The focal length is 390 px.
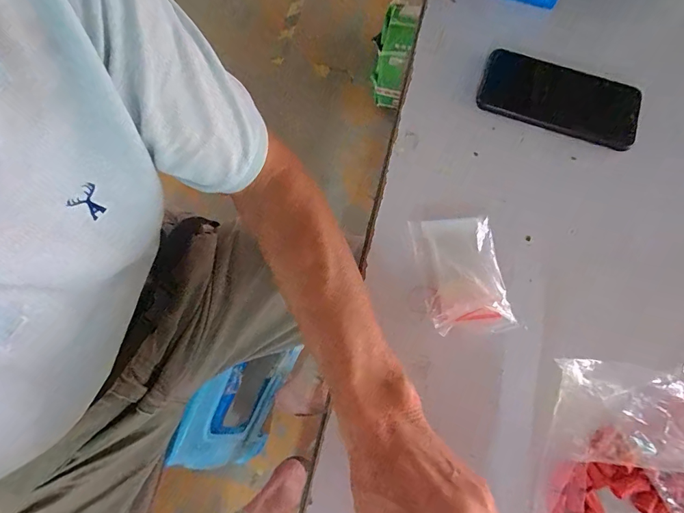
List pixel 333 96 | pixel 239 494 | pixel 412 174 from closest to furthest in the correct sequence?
pixel 412 174
pixel 239 494
pixel 333 96

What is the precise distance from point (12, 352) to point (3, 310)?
0.038 metres

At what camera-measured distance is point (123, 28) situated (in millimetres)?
218

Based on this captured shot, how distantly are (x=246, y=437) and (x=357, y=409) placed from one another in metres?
0.657

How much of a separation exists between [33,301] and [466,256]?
33.0 centimetres

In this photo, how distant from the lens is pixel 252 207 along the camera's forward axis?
35.0 cm

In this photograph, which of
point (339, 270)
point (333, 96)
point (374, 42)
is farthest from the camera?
point (333, 96)

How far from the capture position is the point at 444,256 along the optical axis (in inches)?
13.79

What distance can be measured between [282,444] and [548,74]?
98.1 cm

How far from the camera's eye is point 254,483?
0.966m

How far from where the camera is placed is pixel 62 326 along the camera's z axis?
0.955 ft

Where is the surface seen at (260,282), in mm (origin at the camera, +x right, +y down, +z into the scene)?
(-93, 30, 449)

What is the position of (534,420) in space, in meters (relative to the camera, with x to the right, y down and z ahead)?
(0.155, 0.132, 0.314)

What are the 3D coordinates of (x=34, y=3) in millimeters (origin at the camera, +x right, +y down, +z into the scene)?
(-143, -118, 181)

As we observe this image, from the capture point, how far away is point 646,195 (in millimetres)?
439

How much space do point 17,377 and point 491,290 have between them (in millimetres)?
364

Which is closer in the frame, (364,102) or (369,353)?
(369,353)

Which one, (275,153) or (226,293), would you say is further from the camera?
(226,293)

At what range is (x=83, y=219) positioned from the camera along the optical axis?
272 mm

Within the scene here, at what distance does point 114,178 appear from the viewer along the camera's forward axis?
0.887ft

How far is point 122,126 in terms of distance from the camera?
246 millimetres

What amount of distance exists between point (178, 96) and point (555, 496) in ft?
1.298

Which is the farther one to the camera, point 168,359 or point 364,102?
point 364,102
